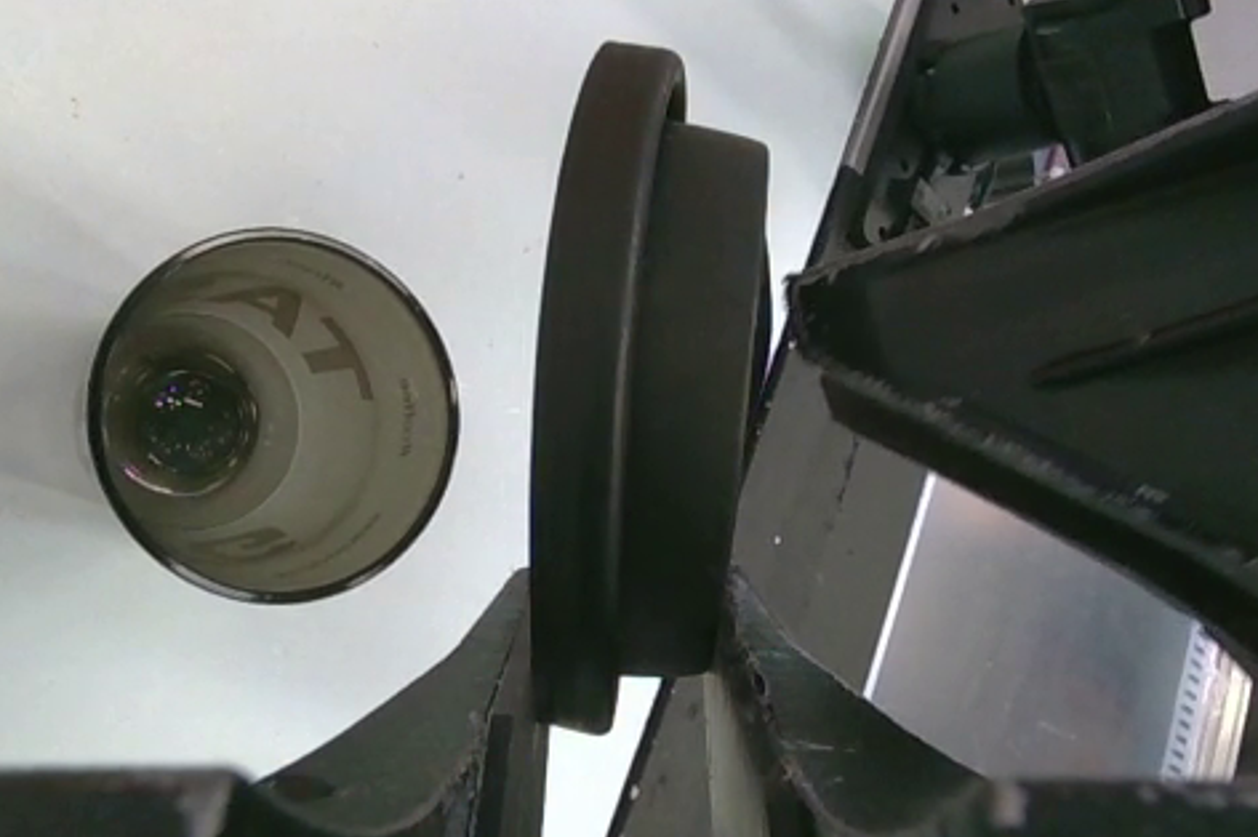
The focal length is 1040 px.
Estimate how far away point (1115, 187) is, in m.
0.128
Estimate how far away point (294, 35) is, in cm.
33.7
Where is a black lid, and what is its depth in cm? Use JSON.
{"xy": [646, 377], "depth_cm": 10.6}
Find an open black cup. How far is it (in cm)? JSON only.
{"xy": [270, 414], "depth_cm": 32.7}
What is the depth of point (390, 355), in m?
0.282
